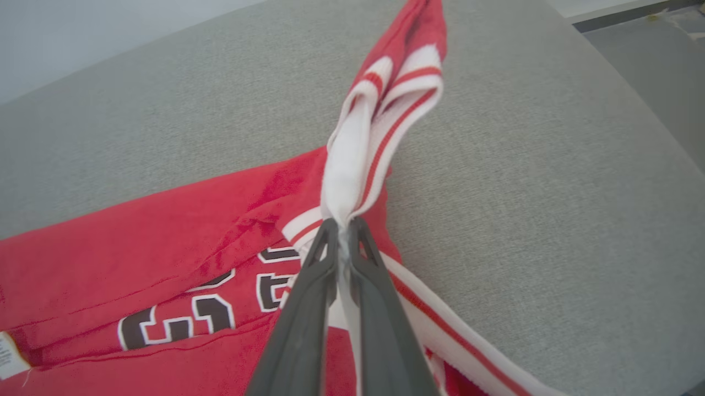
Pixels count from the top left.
camera depth of point x=512, y=36	24.3cm
camera depth of point x=470, y=120	20.8cm
camera depth of point x=603, y=128	19.6cm
camera depth of point x=489, y=130	20.3cm
